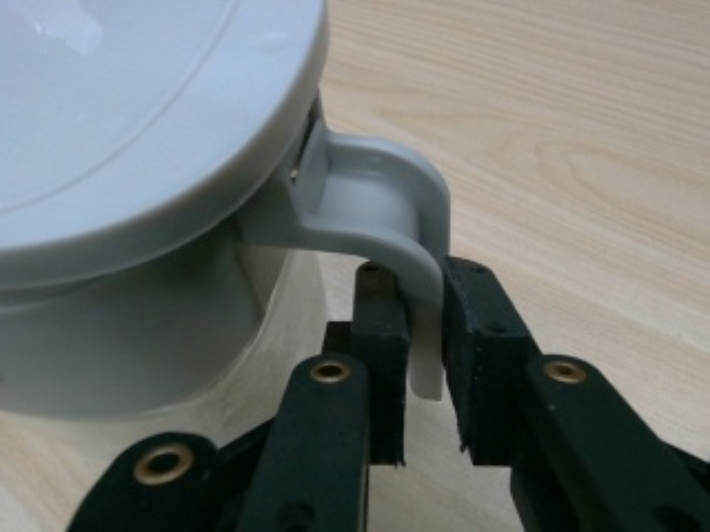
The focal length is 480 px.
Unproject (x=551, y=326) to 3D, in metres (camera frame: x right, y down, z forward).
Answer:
(0.067, 0.021, 0.162)

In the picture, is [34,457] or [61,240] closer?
[61,240]

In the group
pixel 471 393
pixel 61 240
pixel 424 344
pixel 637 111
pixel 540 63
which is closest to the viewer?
pixel 61 240

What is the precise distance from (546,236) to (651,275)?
0.039m

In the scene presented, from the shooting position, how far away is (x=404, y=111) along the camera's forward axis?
9.13 inches

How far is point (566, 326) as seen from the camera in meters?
0.162

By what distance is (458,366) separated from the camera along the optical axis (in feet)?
0.272

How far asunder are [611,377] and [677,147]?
0.123 meters

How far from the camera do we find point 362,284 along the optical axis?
9.2 cm

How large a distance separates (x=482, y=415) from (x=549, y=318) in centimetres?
10.0

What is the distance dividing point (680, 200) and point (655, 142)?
0.035 m

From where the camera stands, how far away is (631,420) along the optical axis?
59 millimetres

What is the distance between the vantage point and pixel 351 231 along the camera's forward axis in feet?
0.262

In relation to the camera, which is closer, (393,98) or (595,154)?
(595,154)

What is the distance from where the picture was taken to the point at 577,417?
6.0 centimetres

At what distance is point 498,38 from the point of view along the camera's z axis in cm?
26.5

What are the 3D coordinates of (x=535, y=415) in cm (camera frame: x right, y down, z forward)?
(2.5, 2.1, 6.6)

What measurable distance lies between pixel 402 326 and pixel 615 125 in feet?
0.641

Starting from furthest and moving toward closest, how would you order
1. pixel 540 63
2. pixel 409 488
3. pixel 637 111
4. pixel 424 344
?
pixel 540 63
pixel 637 111
pixel 409 488
pixel 424 344

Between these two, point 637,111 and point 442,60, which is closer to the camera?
point 637,111

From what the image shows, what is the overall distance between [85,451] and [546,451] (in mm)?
140

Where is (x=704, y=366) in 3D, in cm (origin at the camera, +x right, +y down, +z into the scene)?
(11.4, 3.3, 15.0)

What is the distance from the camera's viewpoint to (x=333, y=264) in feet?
0.601
